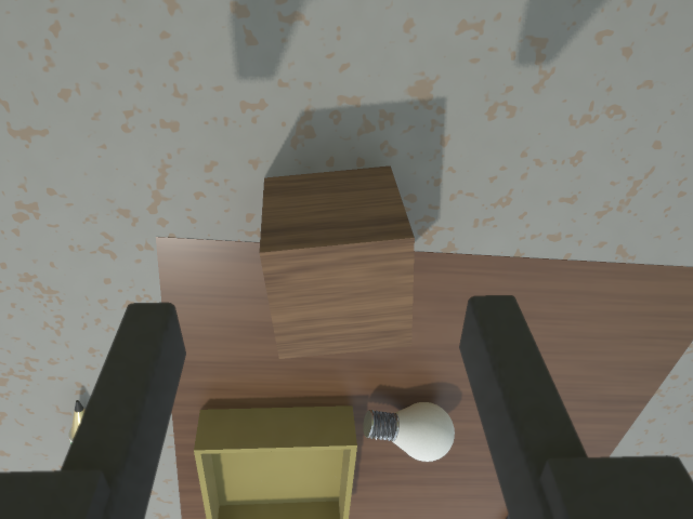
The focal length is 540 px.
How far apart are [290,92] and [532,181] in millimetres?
98

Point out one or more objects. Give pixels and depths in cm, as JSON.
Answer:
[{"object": "tray", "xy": [276, 473], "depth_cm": 30.9}, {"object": "block", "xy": [337, 262], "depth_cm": 16.6}, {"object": "bulb", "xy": [414, 429], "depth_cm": 26.5}]

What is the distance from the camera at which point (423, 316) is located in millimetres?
248

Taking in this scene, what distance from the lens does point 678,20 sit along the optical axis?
0.587 ft

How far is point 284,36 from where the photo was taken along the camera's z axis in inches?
6.69

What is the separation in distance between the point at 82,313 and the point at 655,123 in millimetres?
238

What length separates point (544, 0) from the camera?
0.171 meters

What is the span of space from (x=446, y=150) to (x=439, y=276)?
2.32 inches

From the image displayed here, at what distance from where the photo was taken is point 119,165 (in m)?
0.191

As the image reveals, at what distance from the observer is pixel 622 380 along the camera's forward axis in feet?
0.947

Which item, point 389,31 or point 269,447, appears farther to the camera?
point 269,447

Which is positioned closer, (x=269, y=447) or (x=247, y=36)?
(x=247, y=36)

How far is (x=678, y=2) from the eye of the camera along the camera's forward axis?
176 millimetres

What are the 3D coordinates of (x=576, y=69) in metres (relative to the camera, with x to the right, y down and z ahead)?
(0.077, -0.064, 0.186)

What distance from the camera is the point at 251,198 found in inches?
8.02

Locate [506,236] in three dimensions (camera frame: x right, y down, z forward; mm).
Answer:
(65, -10, 225)

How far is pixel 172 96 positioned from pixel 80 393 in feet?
0.529
